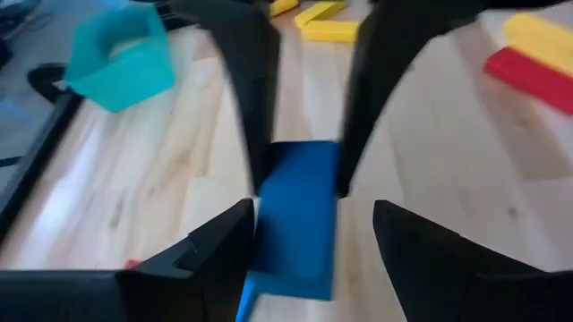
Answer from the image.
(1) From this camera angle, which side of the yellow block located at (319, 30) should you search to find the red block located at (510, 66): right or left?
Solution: right
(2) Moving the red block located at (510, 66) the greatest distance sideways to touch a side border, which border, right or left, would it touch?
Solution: left
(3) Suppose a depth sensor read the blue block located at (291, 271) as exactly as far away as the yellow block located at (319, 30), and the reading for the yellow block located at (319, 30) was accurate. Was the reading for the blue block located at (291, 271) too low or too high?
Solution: too high
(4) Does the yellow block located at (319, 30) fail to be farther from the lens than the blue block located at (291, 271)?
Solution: no
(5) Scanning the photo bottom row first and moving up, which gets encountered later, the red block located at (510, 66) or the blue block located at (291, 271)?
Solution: the red block
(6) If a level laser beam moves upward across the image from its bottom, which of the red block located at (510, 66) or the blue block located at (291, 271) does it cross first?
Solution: the blue block
